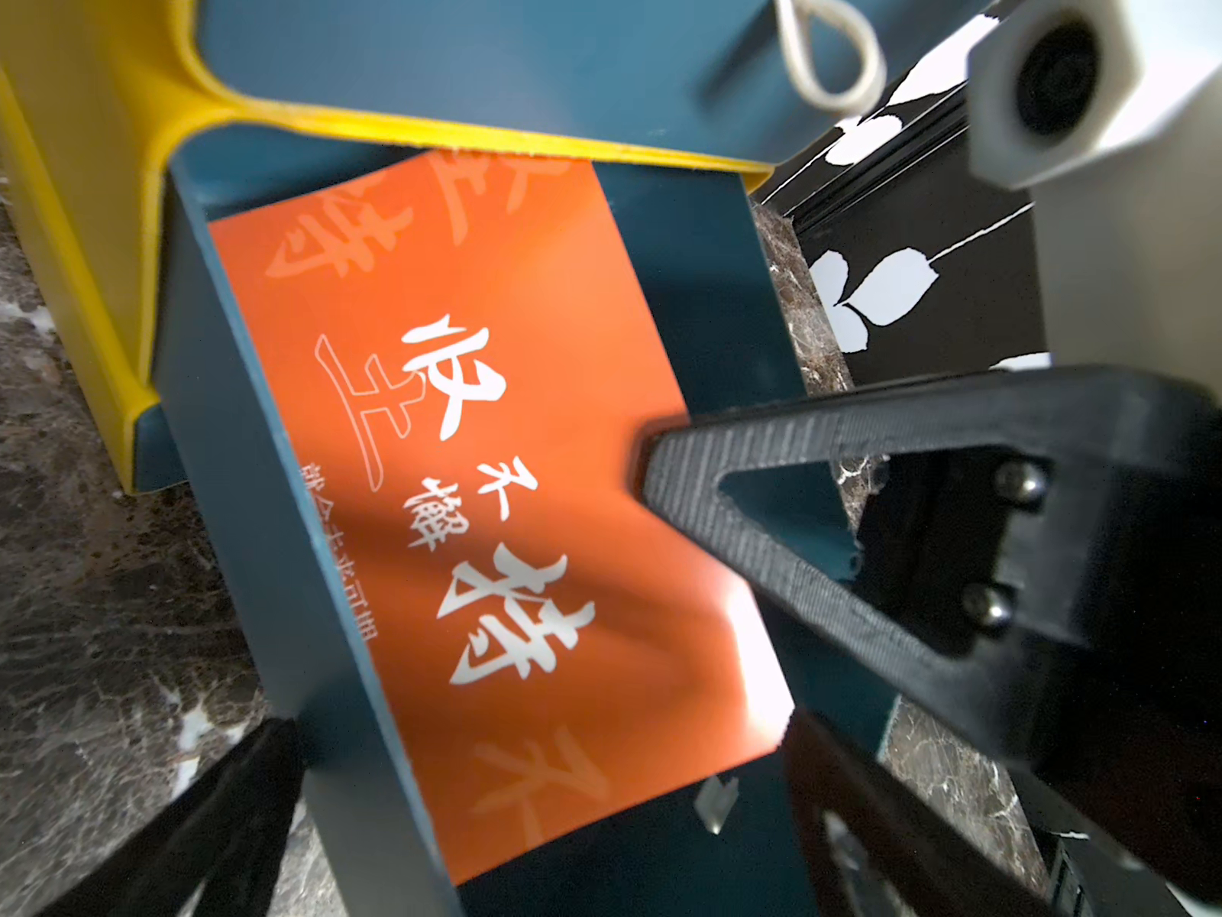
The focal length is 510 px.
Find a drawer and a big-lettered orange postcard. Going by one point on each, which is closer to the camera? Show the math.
Drawer: at (331, 679), depth ≈ 7.5 cm
Big-lettered orange postcard: at (468, 374), depth ≈ 10.3 cm
Depths: 7.5 < 10.3
Closer to the camera: drawer
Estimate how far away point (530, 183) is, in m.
0.108
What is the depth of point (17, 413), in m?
0.154
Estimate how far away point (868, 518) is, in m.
0.112
